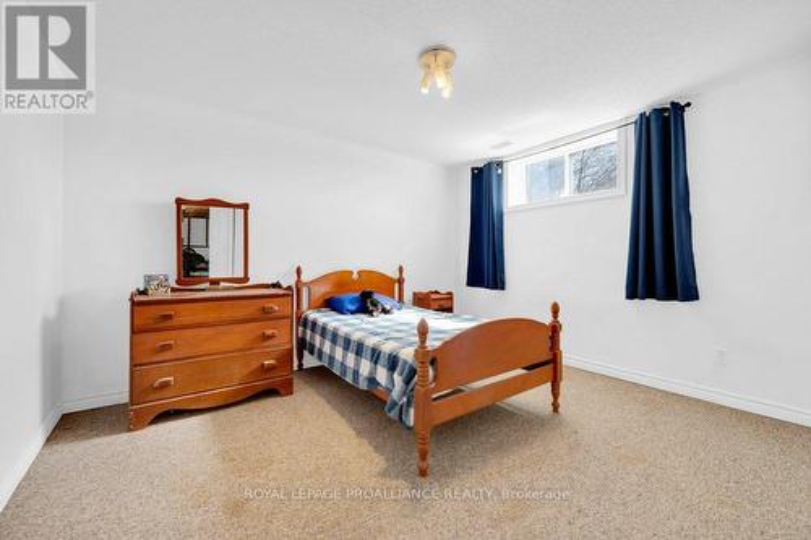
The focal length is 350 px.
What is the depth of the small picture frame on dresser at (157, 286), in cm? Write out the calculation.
Opposite edges: (143, 285), (170, 285)
True size: about 21.6 cm
Size in pixels = 170 - 143 = 27 px
Distance from the camera = focal length * true size / size in pixels = 350 * 21.6 / 27 = 280.0 cm
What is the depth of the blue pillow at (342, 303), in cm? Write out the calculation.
Opposite edges: (326, 306), (363, 302)
True size: about 38.9 cm
Size in pixels = sqrt((363 - 326)^2 + (306 - 302)^2) = 37 px
Distance from the camera = focal length * true size / size in pixels = 350 * 38.9 / 37 = 368.0 cm
